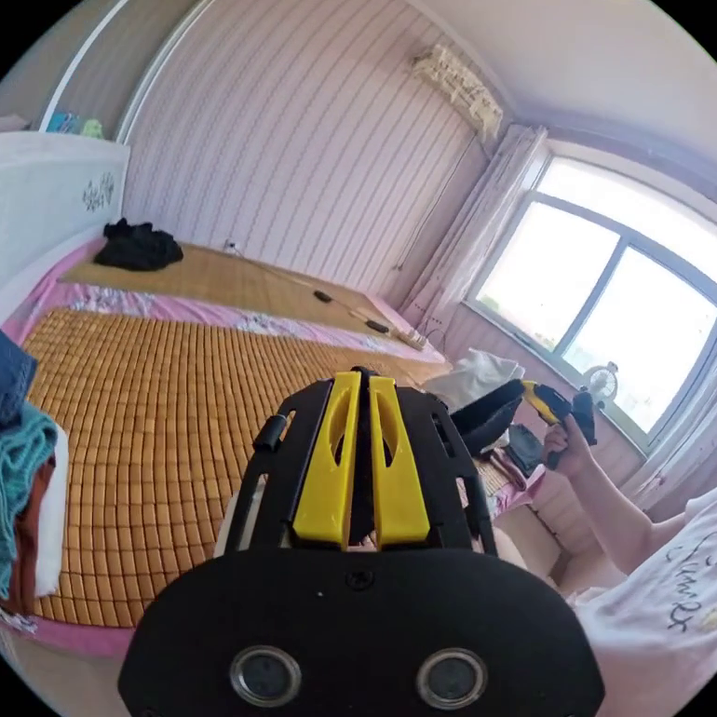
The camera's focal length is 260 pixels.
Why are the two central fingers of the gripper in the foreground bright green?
The two central fingers of the gripper are yellow, not green.

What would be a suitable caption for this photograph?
Handheld grippers in a sunlit bedroom

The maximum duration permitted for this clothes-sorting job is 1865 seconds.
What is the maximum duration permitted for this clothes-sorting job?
The maximum permitted duration is 1865 seconds.

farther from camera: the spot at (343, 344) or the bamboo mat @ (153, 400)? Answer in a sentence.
That would be the spot at (343, 344).

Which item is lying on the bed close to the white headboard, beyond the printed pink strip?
A crumpled black cloth

